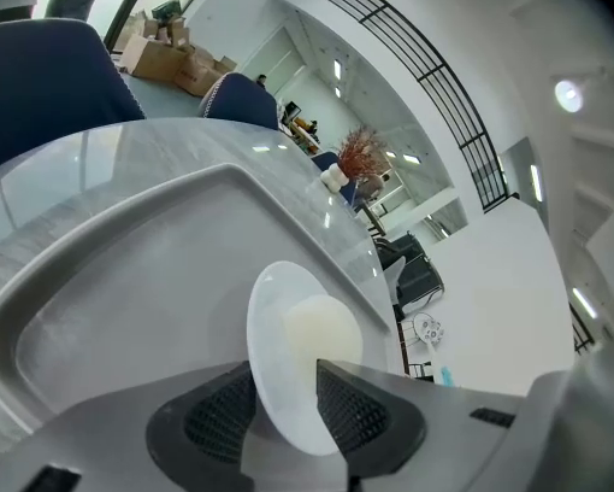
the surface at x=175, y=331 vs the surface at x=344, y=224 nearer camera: The surface at x=175, y=331.
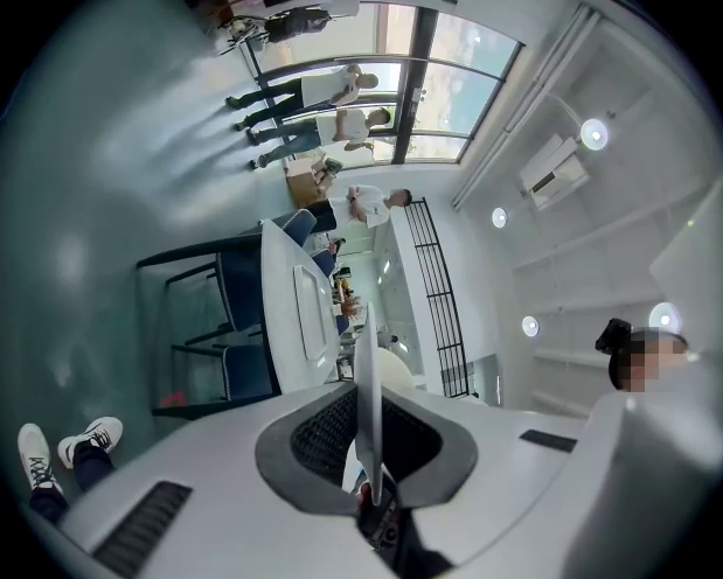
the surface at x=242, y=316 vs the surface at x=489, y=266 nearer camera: The surface at x=242, y=316.
